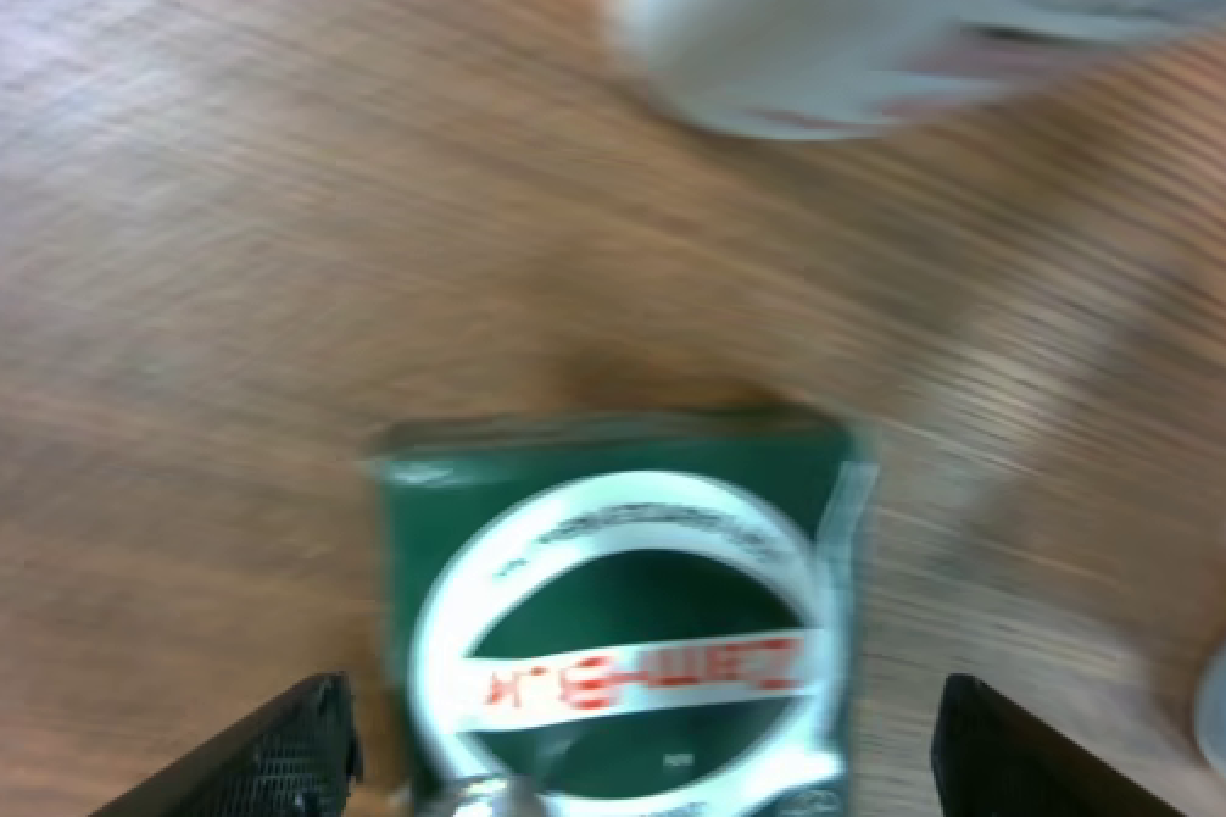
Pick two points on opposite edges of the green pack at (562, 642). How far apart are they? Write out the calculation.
Physical span ≈ 6.3 cm
Edge pixels: (386, 650), (854, 629)
Apparent span = √((854 − 386)² + (650 − 629)²) = 468 px
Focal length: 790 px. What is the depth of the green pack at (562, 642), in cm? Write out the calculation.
Depth = focal length × physical span ÷ apparent span = 790 × 6.3 ÷ 468 = 10.6 cm
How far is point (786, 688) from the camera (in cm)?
10.9
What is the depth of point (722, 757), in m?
0.110
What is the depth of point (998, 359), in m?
0.138
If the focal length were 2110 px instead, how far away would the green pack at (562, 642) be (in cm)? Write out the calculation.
Depth = focal length × physical span ÷ apparent span = 2110 × 6.3 ÷ 468 = 28.4 cm
